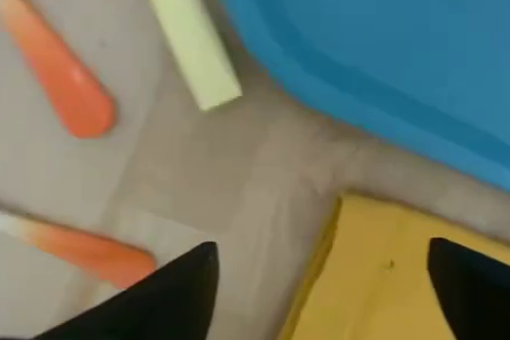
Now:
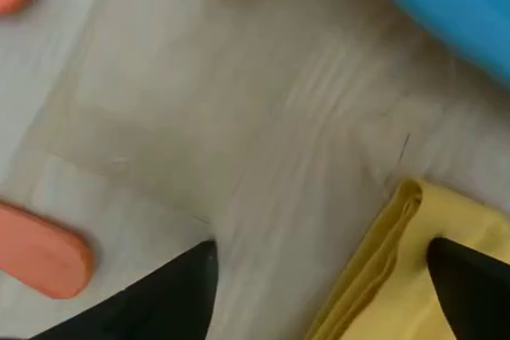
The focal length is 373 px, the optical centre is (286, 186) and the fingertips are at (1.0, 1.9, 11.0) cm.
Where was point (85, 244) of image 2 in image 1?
[146, 255]
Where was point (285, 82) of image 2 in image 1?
[256, 150]
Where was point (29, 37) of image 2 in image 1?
[112, 144]
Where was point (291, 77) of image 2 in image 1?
[259, 146]
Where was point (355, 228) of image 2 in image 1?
[313, 227]
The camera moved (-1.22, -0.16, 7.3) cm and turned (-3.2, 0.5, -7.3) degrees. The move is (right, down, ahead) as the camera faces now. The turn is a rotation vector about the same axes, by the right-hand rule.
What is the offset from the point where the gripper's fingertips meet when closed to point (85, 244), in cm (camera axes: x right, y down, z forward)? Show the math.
Same point in image 1: (146, 255)
Lens distortion: small
Without the rotation = (146, 255) rotated by (3.2, -0.5, 7.3) degrees = (137, 215)
Shift in x = 137 - 85 = 52 px
Pixels from centre = 137 - 286 = -149 px
Depth = (focal length * move right - pixels from centre * move ahead) / shift = (373 * (-1.22) - (-149) * 7.3) / 52 = (-455.06 - (-1087.7)) / 52 = 632.64 / 52 = 12.2 cm
Right of the camera = (x - centre x) * depth / focal length = (85 - 286) * 12.2 / 373 = -6.6 cm
Down from the camera = (y - centre y) * depth / focal length = (244 - 186) * 12.2 / 373 = 1.9 cm
From the fingertips = (right, down, depth) - fingertips = (-6.6, 1.9, 12.2) - (1.0, 1.9, 11.0) = (-7.6, 0.0, 1.2) cm
Between the fingers? no
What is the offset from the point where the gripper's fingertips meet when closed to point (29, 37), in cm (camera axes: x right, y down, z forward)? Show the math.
Same point in image 1: (112, 144)
Lens distortion: small
Without the rotation = (112, 144) rotated by (3.2, -0.5, 7.3) degrees = (115, 100)
Shift in x = 115 - 29 = 86 px
Pixels from centre = 115 - 286 = -171 px
Depth = (focal length * move right - pixels from centre * move ahead) / shift = (373 * (-1.22) - (-171) * 7.3) / 86 = (-455.06 - (-1248.3)) / 86 = 793.24 / 86 = 9.2 cm
Right of the camera ≈ -6.5 cm
Down from the camera ≈ -3.8 cm
From the fingertips = (right, down, depth) - fingertips = (-6.5, -3.8, 9.2) - (1.0, 1.9, 11.0) = (-7.5, -5.7, -1.8) cm
Between the fingers? no
